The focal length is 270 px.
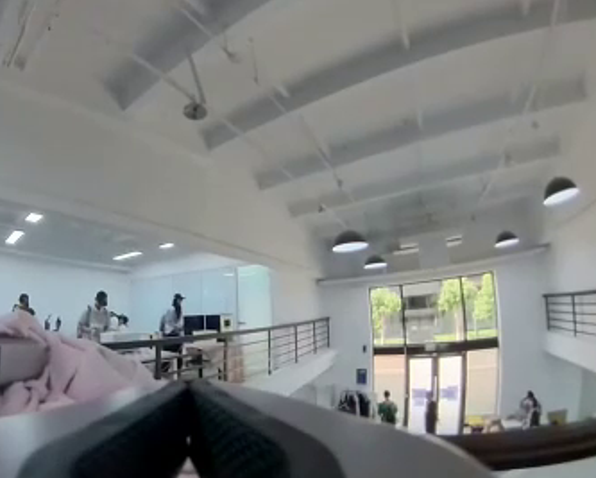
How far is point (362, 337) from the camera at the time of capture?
7.171 metres

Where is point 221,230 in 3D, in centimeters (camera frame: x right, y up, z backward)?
(-106.3, 12.9, -371.7)

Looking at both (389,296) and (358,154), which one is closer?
(358,154)

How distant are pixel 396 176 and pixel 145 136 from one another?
446.6 cm

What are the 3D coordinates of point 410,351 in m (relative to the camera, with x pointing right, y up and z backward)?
(2.997, -2.776, -6.927)

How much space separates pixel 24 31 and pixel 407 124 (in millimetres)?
4705

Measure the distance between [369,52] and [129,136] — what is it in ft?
9.179

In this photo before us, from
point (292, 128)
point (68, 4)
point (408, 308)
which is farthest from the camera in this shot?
point (408, 308)

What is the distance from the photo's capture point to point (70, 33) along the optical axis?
1388mm

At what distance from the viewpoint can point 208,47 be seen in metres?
1.953

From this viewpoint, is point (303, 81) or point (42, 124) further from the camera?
point (303, 81)

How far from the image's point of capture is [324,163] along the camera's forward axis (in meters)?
4.581

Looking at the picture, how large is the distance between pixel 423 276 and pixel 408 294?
0.613 metres

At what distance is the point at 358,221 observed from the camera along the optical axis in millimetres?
6641

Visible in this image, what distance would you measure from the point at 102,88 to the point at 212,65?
46.72 inches

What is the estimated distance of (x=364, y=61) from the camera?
286.5 centimetres

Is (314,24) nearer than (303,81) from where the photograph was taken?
Yes

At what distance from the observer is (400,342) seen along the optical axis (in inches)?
276.94

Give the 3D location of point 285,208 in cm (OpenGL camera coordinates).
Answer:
(-25.0, 64.4, -586.5)

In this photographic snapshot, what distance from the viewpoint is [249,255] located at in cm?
436.1

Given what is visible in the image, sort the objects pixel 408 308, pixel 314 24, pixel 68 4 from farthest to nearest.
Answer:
1. pixel 408 308
2. pixel 314 24
3. pixel 68 4

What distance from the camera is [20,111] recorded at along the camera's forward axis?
4.350 ft

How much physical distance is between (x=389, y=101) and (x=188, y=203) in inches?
116.71
